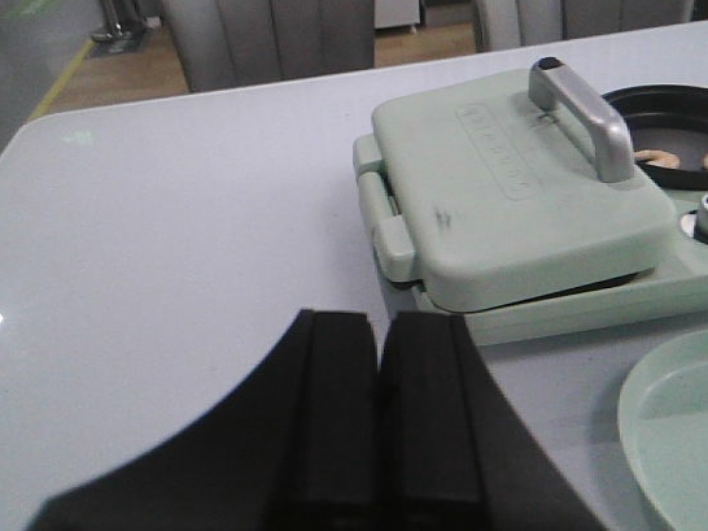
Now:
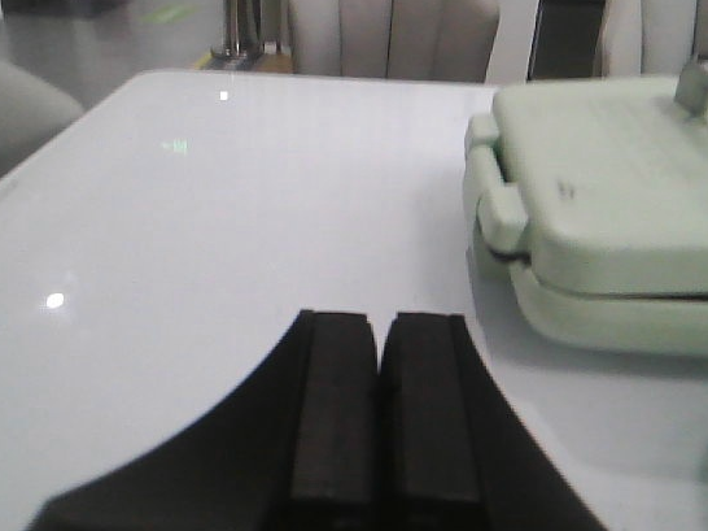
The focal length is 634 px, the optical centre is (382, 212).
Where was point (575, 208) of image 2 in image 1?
[451, 236]
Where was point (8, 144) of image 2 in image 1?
out of view
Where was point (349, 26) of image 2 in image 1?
[229, 9]
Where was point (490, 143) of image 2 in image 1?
[375, 168]
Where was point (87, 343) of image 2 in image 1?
[41, 444]
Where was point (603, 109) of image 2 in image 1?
[469, 117]
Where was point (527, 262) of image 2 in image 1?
[421, 287]
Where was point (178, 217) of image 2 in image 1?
[98, 286]
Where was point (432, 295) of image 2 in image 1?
hidden
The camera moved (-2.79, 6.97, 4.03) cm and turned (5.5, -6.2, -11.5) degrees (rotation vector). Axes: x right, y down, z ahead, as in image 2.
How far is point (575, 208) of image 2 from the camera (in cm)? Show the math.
Same point in image 1: (451, 236)
Lens distortion: small
Corrected for the turn = (451, 236) rotated by (-5.5, 6.2, 11.5) degrees = (510, 319)
Shift in y = 319 − 208 = 111 px
Pixels from centre = 319 − 212 = 107 px
Depth = (focal length × move down − pixels from centre × move ahead) ÷ shift = (634 × 6.97 − 107 × 4.03) ÷ 111 = (4418.98 − 431.21) ÷ 111 = 3987.77 ÷ 111 = 35.9 cm
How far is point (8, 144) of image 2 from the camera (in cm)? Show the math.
Same point in image 1: out of view, so can't triangulate
Depth by eye ≈ 70.6 cm
